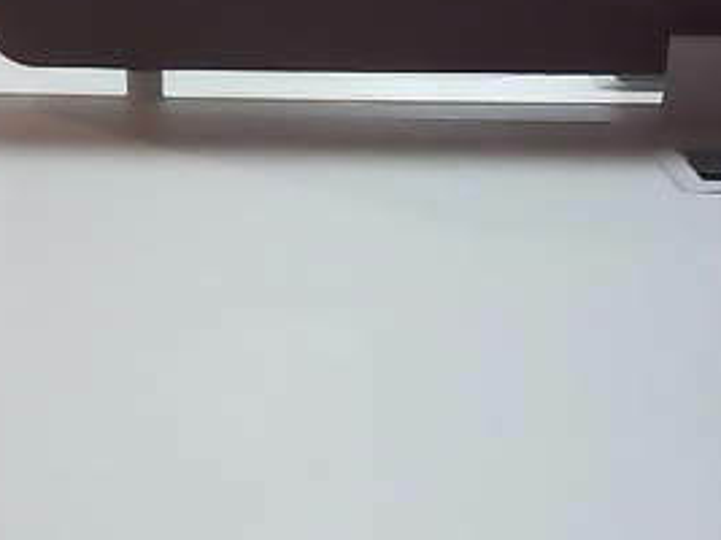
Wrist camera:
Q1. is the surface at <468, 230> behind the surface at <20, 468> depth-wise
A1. Yes

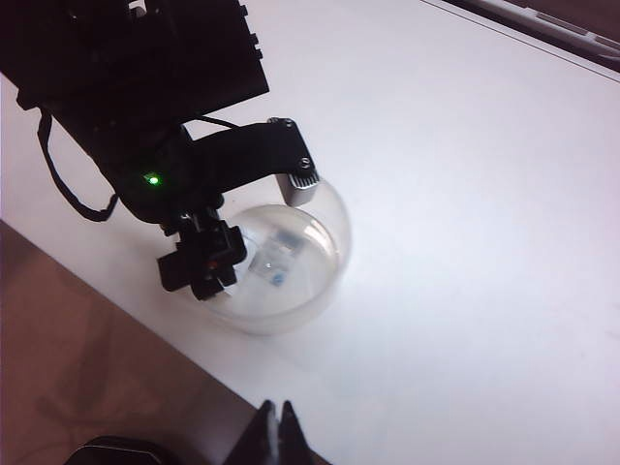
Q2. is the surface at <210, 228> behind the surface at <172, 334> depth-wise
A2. No

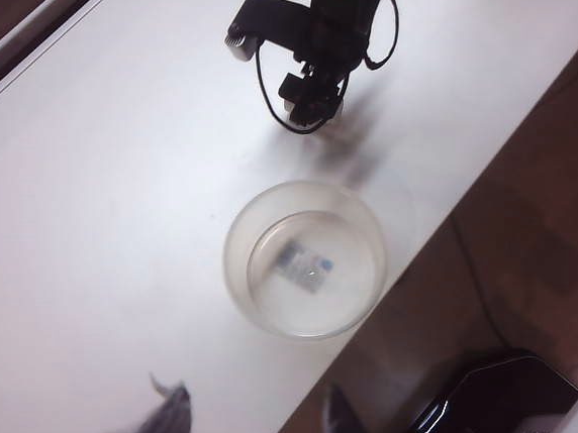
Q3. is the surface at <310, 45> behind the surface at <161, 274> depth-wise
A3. No

